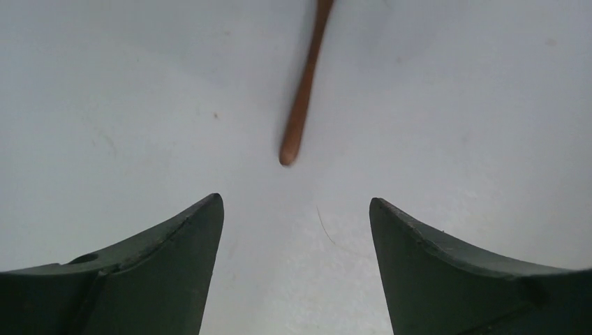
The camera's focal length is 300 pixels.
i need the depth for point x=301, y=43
Roughly 0.173m from the viewpoint.
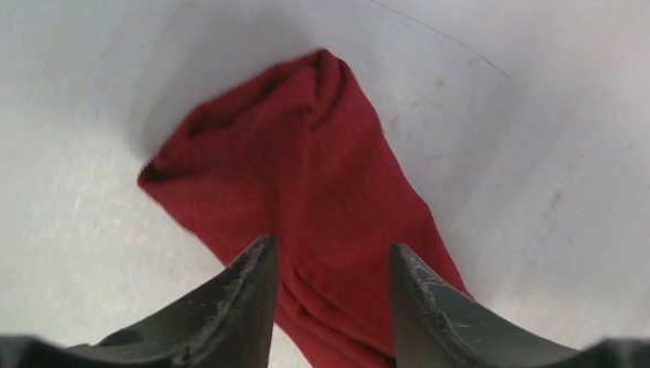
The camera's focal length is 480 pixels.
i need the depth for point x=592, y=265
Roughly 0.378m from the viewpoint.
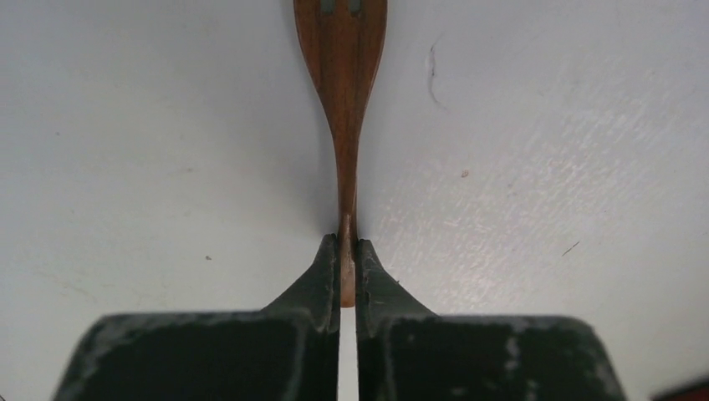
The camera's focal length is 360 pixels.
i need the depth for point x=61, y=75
Roughly 0.103m from the viewpoint.
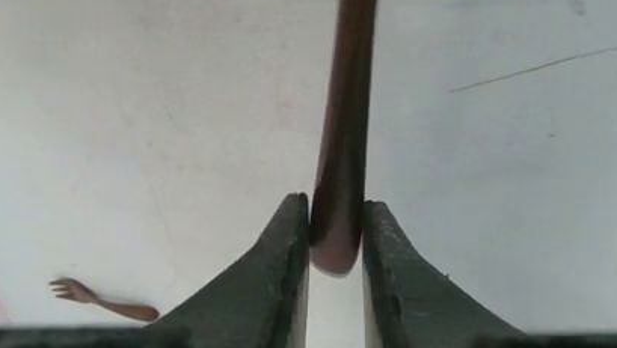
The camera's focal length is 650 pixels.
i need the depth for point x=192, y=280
Roughly 0.467m from the viewpoint.
